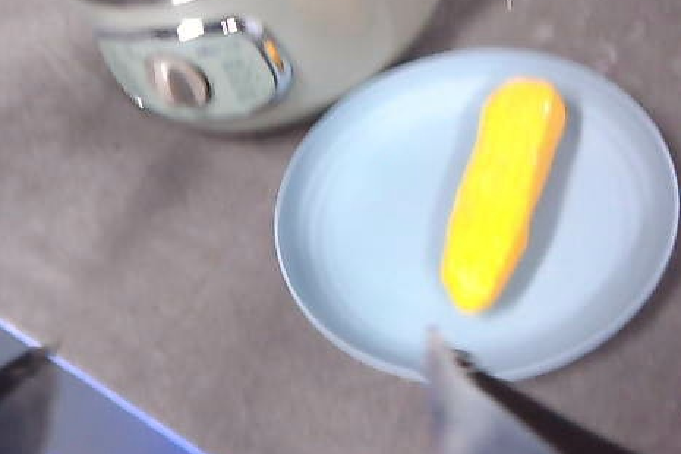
[INFO] tool tip to the corn at pixel (504,192): 9 inches
